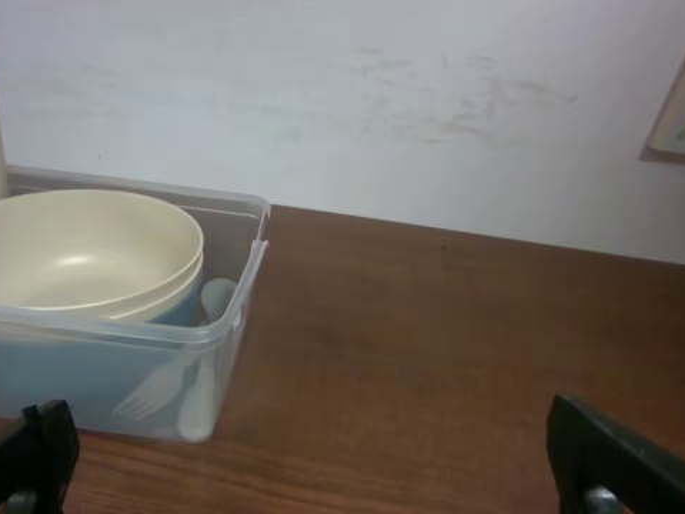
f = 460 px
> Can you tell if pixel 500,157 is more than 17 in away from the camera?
Yes.
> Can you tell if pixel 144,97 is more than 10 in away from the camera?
Yes.
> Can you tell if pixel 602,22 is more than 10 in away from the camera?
Yes.
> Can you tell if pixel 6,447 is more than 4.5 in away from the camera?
No.
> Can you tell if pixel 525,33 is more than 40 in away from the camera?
No.
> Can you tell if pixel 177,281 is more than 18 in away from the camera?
No.
